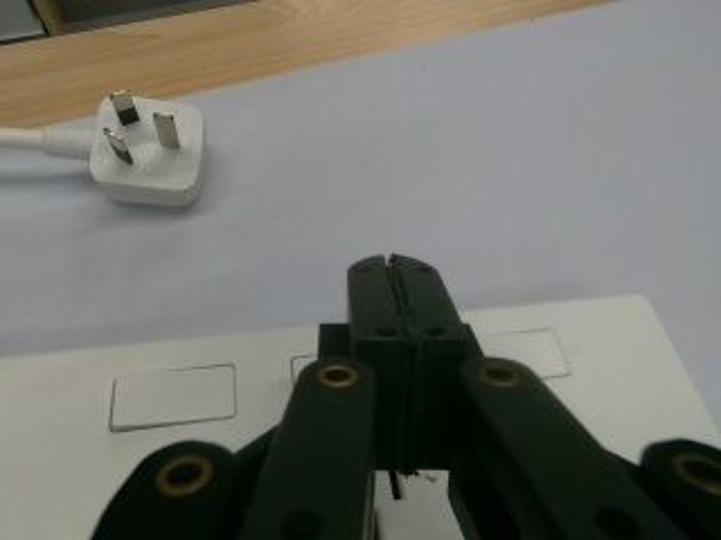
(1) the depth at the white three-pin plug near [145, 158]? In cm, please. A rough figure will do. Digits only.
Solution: 16
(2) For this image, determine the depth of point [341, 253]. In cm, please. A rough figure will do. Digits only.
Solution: 18
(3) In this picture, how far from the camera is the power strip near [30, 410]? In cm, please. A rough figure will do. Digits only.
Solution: 11
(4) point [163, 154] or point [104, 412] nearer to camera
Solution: point [104, 412]
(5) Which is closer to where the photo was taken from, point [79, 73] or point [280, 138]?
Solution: point [280, 138]
